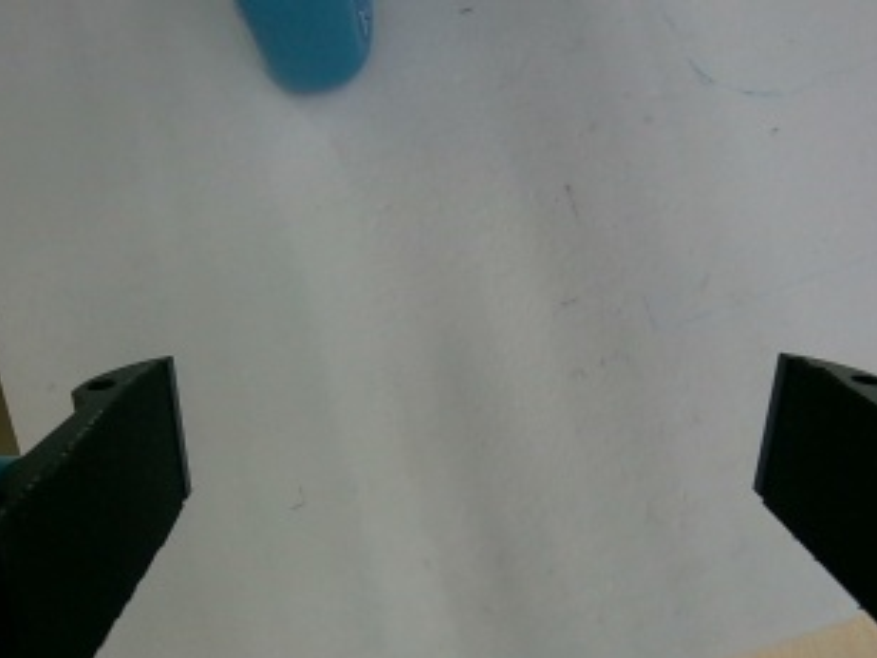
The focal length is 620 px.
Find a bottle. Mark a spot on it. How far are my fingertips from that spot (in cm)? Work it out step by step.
Where the fingertips would meet: pixel (451, 388), depth ≈ 11.2 cm
Bottle: pixel (306, 44), depth ≈ 20.9 cm
Ahead = object depth - fingertip depth = 20.9 - 11.2 = 9.7 cm
Right of the fingertips ≈ -4.2 cm
Down from the fingertips ≈ -11.0 cm
Distance = √(ahead² + right² + down²) = √(9.7² + (-4.2)² + (-11.0)²) = 15.3 cm
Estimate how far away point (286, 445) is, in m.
0.24
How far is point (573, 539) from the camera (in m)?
0.23
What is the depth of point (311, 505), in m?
0.24
